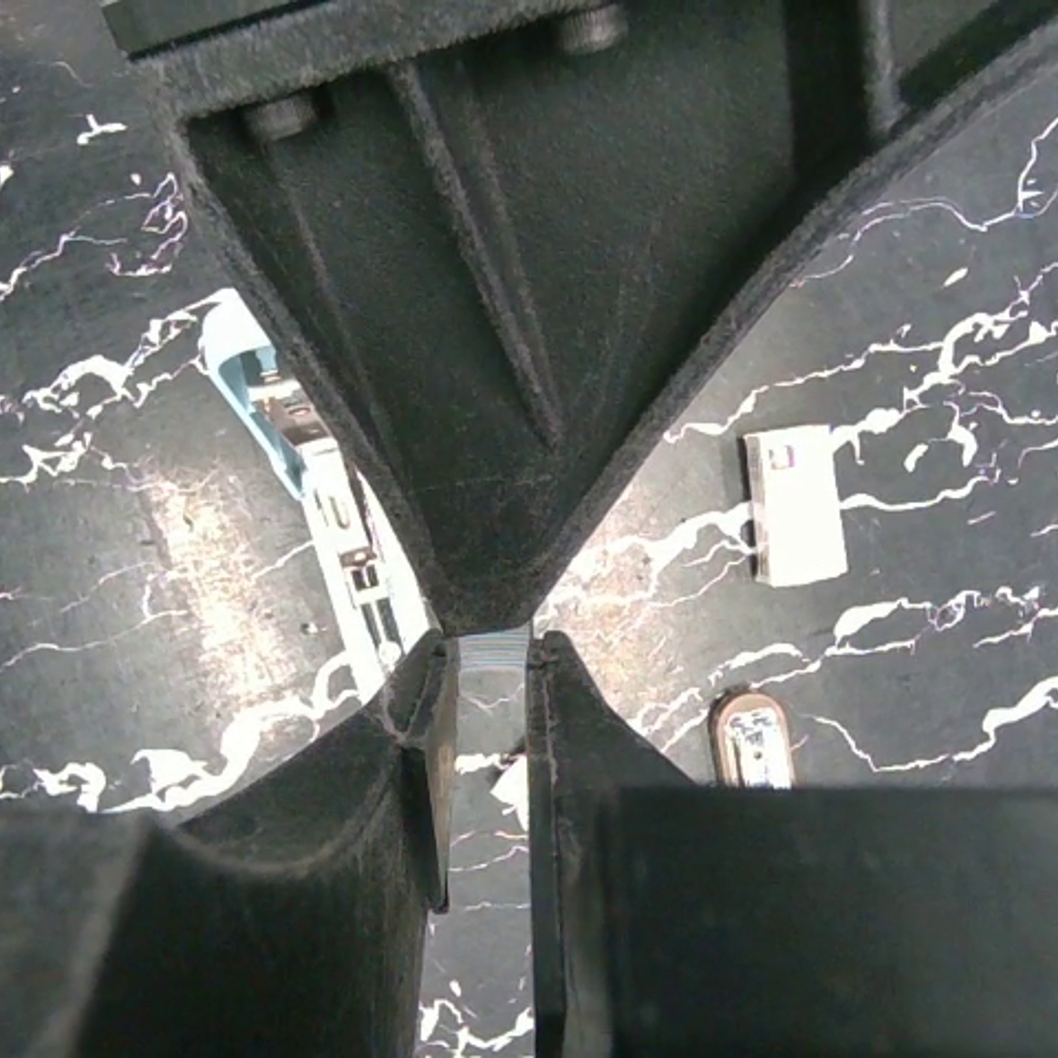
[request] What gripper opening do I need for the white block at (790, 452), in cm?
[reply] That'd be about 3.0cm.
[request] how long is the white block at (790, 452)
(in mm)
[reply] I make the white block at (790, 452) about 55mm.
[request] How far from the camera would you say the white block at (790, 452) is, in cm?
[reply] About 33.4cm from the camera.
